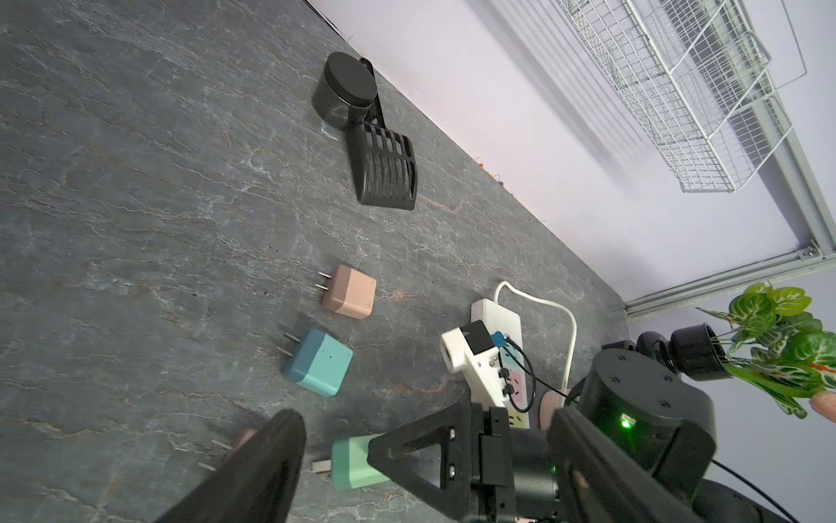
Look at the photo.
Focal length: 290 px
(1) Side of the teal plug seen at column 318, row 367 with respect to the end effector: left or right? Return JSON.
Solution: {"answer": "left"}
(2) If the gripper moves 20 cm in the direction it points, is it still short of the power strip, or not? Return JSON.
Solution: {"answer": true}
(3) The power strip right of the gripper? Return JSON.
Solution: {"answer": true}
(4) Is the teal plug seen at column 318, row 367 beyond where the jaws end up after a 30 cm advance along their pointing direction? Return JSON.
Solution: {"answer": false}
